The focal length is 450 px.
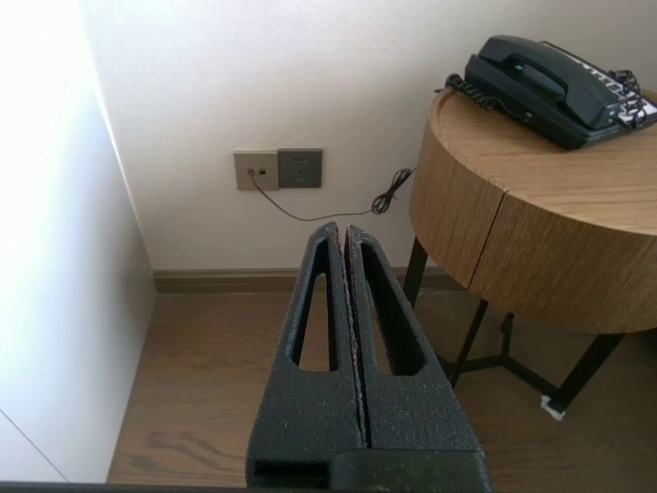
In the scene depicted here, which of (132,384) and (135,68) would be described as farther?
(132,384)

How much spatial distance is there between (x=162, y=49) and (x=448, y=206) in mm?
542

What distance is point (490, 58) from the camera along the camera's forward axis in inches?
23.43

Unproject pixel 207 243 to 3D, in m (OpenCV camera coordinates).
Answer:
(-0.302, -0.008, 1.088)

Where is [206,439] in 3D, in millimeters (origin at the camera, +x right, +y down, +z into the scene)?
(-261, 411, 919)

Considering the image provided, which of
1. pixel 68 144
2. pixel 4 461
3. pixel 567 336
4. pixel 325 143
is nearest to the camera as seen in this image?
pixel 4 461

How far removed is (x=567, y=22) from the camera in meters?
0.771

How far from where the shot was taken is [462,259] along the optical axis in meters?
0.558

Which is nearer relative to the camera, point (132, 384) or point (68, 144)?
point (68, 144)

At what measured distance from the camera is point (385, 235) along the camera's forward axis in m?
1.127

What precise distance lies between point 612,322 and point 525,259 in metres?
0.139

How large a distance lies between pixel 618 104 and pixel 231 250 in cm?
84.4

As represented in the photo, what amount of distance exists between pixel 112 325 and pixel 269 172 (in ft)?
1.497

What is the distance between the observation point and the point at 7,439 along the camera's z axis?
54.1 centimetres

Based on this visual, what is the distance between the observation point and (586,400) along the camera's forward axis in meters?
1.050

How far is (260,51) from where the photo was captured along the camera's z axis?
2.466 feet

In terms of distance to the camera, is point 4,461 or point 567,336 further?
point 567,336

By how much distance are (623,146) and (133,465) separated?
39.74 inches

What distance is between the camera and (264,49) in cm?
75.1

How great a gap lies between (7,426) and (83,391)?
8.41 inches

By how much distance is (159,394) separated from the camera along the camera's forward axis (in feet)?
3.238

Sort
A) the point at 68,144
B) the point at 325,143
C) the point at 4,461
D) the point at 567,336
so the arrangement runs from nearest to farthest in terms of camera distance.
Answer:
the point at 4,461 < the point at 68,144 < the point at 325,143 < the point at 567,336

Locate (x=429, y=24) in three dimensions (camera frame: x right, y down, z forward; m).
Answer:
(0.168, -0.374, 0.756)
